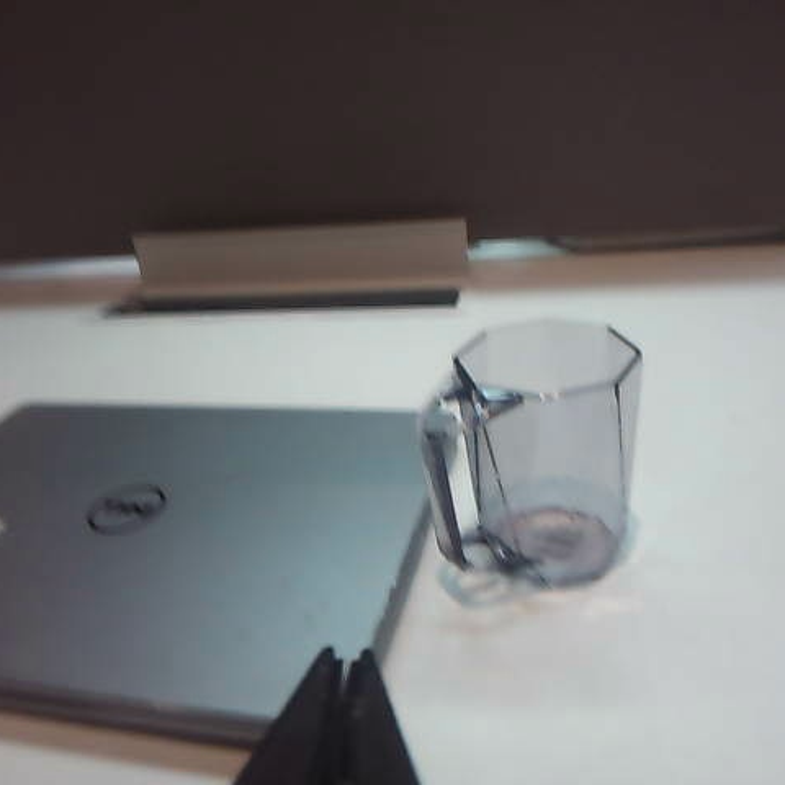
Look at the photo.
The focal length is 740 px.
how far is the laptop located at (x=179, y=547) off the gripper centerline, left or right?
11.3 cm to the left
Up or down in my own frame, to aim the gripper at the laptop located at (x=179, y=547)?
down
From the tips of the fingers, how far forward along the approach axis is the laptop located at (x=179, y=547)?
20.9 cm
